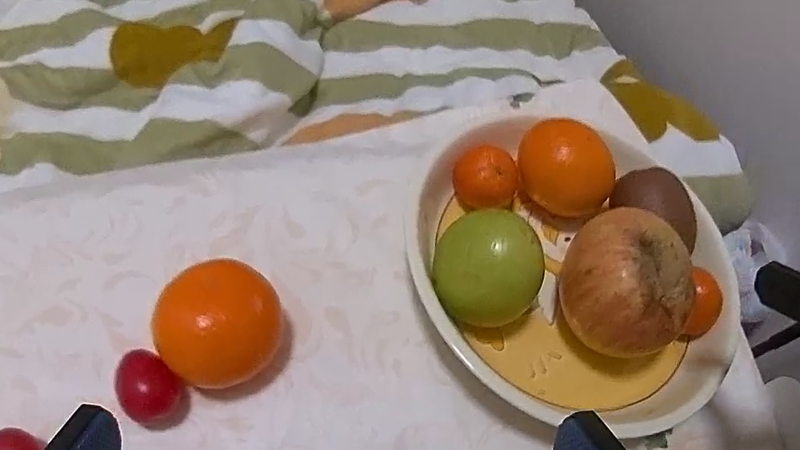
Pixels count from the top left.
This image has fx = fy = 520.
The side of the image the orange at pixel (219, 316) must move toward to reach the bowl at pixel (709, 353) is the right.
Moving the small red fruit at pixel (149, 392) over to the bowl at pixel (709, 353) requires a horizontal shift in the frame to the right.
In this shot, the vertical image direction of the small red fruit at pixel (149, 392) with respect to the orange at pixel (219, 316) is down.
